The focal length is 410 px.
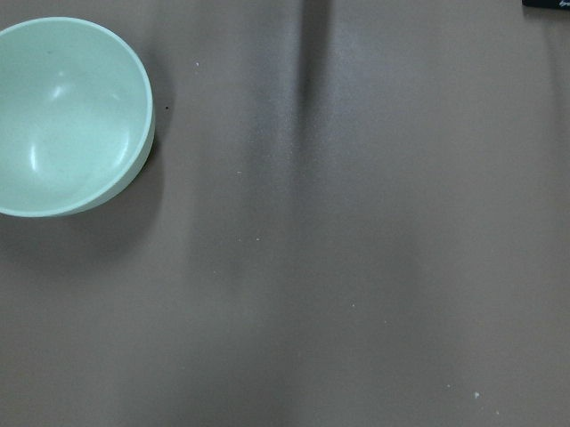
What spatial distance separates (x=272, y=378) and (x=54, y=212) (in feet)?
0.577

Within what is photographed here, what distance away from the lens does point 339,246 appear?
0.299 m

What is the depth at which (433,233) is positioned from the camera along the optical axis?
301 millimetres

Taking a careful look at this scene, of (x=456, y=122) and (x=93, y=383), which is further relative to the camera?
(x=456, y=122)

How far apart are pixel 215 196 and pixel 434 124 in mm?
175

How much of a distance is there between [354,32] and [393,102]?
0.067 meters

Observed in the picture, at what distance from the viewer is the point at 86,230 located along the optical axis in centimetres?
30.0

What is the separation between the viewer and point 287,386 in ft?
0.919

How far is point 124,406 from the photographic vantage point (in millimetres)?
277

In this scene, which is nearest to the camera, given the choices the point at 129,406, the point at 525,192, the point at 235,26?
the point at 129,406

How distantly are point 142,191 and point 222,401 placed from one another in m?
0.159

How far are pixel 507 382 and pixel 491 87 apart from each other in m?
0.219

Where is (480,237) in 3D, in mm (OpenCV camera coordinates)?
(142, 18, 301)

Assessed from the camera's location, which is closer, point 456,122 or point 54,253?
point 54,253

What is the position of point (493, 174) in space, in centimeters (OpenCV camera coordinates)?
(15.6, -2.8, 31.0)

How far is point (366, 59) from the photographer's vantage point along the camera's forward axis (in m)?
0.328

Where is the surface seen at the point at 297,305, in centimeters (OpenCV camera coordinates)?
(0.8, 6.6, 29.1)

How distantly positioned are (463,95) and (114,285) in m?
0.299

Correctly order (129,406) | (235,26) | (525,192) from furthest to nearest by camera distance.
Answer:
1. (235,26)
2. (525,192)
3. (129,406)

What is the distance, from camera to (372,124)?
31.7 cm

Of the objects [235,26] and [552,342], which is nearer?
[552,342]

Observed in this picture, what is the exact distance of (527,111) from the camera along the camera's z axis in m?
0.320

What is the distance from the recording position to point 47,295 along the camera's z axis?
0.290 metres
